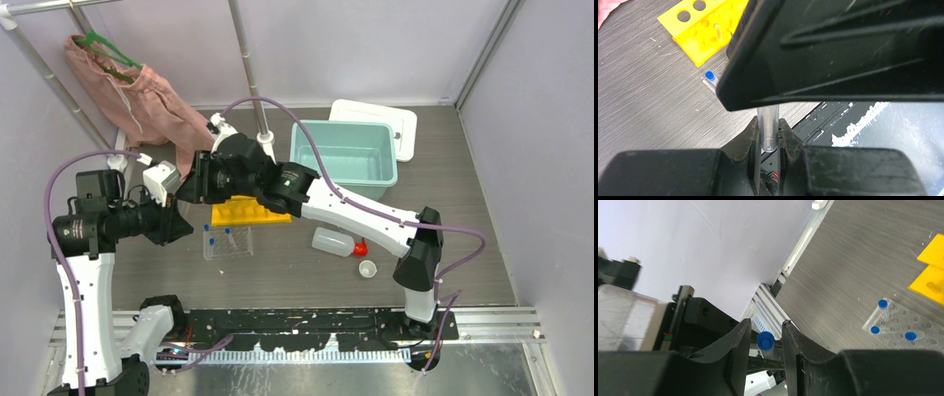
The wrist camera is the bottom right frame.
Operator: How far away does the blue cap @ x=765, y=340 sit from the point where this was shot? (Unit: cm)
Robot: around 12.2 centimeters
